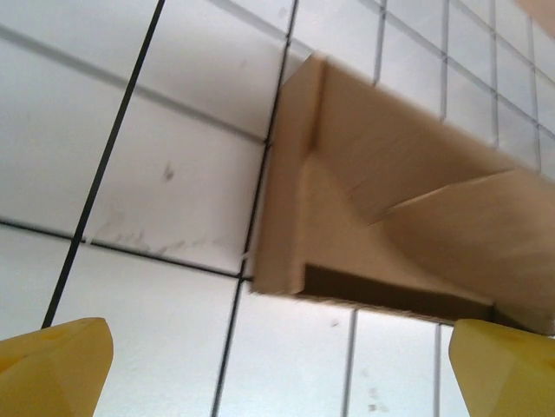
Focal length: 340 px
Seen from the camera, the spot at pixel (185, 338) lies at a depth of 20.2 centimetres.
From the lens, the spot at pixel (205, 343) is about 20.8 centimetres away.
Measured from the camera, the spot at pixel (238, 107) is 25.1 centimetres away.
